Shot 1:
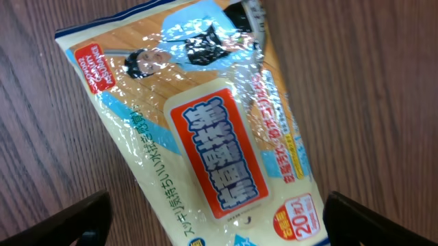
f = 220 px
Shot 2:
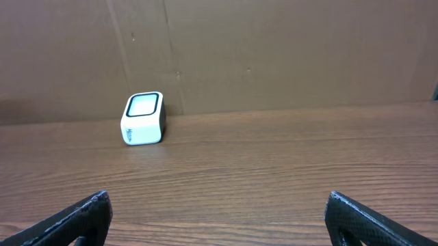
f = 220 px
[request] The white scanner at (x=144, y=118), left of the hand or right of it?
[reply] left
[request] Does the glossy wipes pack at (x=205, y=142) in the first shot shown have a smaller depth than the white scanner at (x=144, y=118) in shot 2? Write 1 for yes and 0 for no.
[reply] 1
